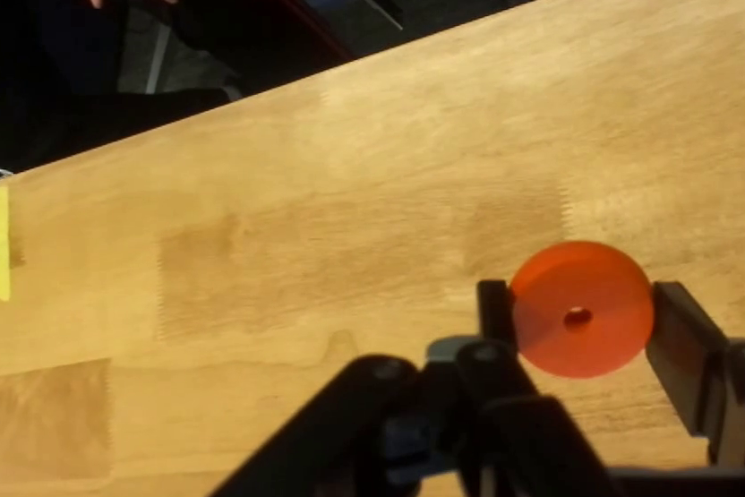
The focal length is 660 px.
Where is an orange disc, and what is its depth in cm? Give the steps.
Pixel: (583, 288)
Edge pixels: (576, 242), (589, 377)
Apparent size = √((589 - 576)² + (377 - 242)²) = 136 px
Real size ≈ 3.5 cm
Distance = focal length × real size / apparent size = 660 × 3.5 / 136 = 17.0 cm
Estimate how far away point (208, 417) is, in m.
0.401
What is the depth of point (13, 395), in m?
0.476
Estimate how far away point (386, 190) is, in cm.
36.6
